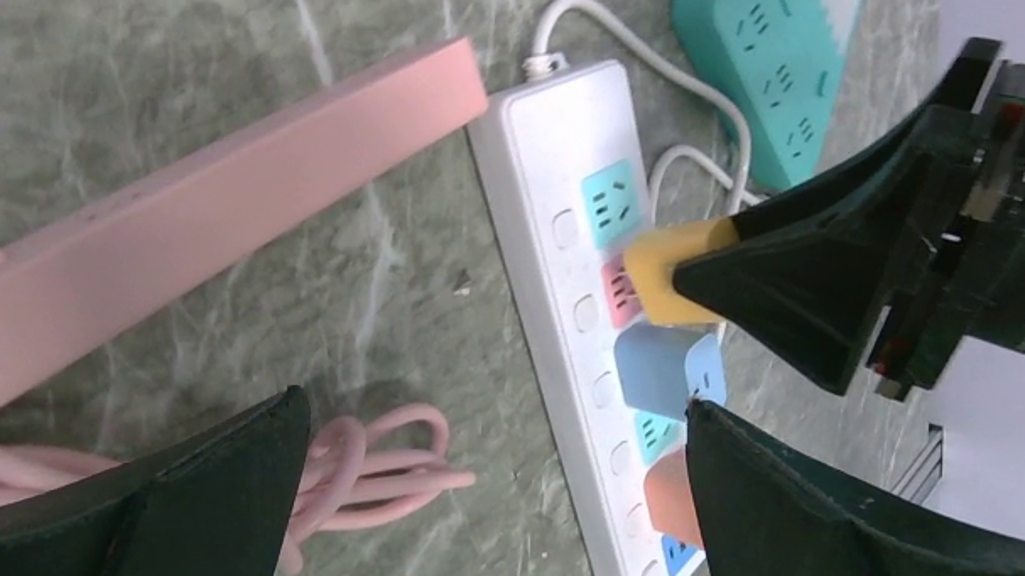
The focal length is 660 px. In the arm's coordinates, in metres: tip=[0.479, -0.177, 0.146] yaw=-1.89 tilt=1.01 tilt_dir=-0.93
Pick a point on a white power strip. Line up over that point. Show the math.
White power strip: pixel (554, 146)
Spot straight below the gripper: (276, 348)
Offset right in the picture ≈ 0.108 m
Offset up in the picture ≈ 0.082 m
Picture right, in the arm's axes = (cos(yaw), sin(yaw)) = (cos(-1.89), sin(-1.89)) = (-0.314, -0.949)
Picture up, in the arm's axes = (-sin(yaw), cos(yaw)) = (0.949, -0.314)
Move = offset right * picture right + offset up * picture up = 0.108 * (-0.314, -0.949) + 0.082 * (0.949, -0.314) = (0.044, -0.128) m
Target = tip + move = (0.479, -0.177) + (0.044, -0.128) = (0.523, -0.305) m
Length of the move = sqrt(0.044^2 + (-0.128)^2) = 0.135 m
Lined up before moving (within 0.02 m)? 0.135 >= 0.02, so no
